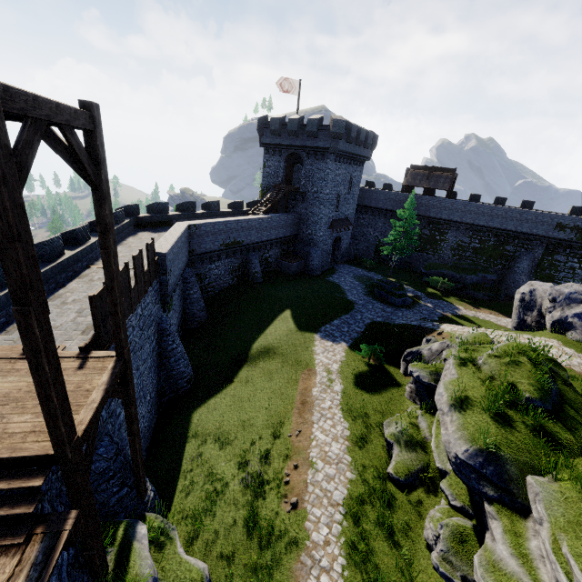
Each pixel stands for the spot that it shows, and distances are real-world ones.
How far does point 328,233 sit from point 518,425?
98.5 ft

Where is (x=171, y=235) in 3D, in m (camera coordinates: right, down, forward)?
(-7.88, -3.63, 19.19)

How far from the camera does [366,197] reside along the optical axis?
4447 centimetres

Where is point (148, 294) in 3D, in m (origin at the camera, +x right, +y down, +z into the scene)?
(-7.06, 0.16, 14.45)

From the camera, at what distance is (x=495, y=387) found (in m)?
10.7

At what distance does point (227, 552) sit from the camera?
10.1 m

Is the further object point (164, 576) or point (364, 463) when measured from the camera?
point (364, 463)

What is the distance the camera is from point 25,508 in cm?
482

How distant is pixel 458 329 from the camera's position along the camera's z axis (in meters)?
20.4

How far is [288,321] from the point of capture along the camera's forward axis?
24375 millimetres

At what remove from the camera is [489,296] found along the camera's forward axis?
114 feet

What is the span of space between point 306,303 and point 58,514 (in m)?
23.3

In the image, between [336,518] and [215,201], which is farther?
[215,201]

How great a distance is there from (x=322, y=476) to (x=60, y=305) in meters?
12.6

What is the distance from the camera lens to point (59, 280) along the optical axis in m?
13.0

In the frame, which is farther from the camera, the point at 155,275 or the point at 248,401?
the point at 248,401

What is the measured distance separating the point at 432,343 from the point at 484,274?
2278 cm

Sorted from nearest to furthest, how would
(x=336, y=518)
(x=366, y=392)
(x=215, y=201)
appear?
(x=336, y=518) → (x=366, y=392) → (x=215, y=201)

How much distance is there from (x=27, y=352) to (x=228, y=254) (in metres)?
24.3

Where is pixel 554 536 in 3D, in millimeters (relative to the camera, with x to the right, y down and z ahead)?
(6131, 5708, 6777)

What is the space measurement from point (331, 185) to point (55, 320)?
30.0 m

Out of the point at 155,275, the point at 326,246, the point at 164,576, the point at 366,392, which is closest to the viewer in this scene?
the point at 164,576

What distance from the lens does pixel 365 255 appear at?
47594 millimetres
